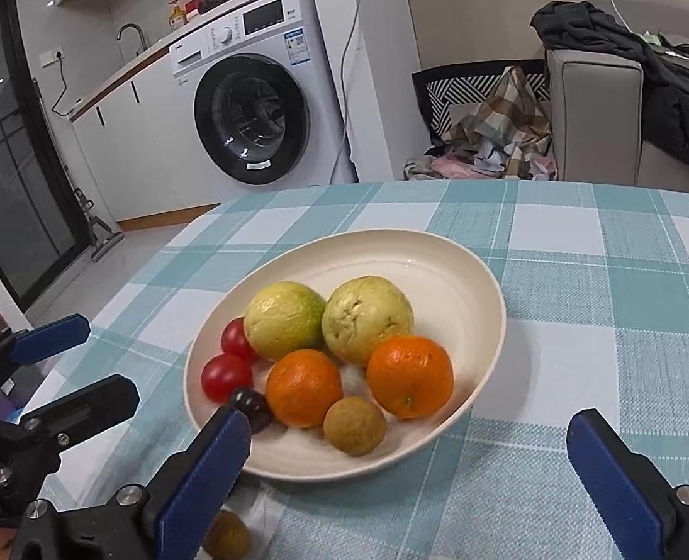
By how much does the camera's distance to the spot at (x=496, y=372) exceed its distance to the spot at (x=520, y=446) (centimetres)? 3.8
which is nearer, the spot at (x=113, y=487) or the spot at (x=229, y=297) spot at (x=113, y=487)
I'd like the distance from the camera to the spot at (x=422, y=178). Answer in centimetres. 128.1
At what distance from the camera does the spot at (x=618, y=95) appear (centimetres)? 58.1
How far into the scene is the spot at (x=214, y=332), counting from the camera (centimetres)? 25.9
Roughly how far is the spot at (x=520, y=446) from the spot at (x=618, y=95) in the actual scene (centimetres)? 78.9
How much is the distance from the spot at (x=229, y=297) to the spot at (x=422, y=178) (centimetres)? 112.1
